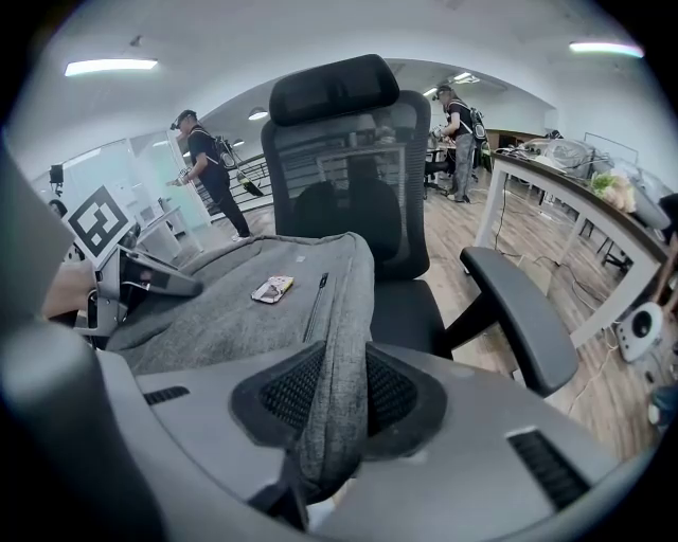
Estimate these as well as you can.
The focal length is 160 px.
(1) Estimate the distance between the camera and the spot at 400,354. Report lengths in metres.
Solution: 0.088 metres
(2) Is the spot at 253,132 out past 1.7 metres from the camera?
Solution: yep
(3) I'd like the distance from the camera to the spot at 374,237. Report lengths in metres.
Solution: 0.439 metres
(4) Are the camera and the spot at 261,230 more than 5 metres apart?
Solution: nope
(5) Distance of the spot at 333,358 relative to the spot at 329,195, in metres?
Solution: 0.422 metres
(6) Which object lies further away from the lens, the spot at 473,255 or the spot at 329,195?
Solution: the spot at 329,195
